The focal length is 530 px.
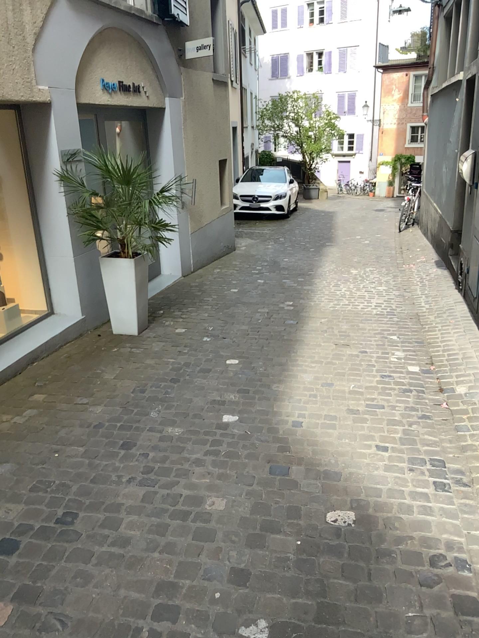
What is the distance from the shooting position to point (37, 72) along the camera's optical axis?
12.9ft

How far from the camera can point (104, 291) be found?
458 cm

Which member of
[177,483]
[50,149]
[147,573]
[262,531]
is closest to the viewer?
[147,573]

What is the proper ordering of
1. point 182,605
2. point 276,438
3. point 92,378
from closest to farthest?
1. point 182,605
2. point 276,438
3. point 92,378

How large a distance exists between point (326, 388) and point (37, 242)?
277cm

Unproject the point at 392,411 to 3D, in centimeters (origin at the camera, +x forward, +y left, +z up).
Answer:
(323, -93, -60)

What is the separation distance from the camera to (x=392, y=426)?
3.06 metres

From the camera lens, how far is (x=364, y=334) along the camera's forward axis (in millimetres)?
4574

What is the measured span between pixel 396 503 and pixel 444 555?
1.09 ft

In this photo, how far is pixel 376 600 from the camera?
187 centimetres

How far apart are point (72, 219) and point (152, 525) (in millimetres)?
3001

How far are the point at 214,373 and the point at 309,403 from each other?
79cm

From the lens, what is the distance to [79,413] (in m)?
3.23

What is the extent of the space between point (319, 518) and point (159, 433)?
3.55 feet

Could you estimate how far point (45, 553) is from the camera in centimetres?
210

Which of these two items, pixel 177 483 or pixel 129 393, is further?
pixel 129 393

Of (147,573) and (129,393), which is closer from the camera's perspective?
(147,573)

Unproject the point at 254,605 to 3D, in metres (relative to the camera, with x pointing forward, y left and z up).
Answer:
(1.85, -0.06, -1.02)

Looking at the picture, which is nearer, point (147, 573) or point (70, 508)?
point (147, 573)

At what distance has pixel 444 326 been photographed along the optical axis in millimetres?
4664

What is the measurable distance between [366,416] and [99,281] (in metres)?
2.88

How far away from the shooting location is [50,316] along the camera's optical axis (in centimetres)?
465

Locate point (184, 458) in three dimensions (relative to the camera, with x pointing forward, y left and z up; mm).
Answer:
(2754, 279, -760)
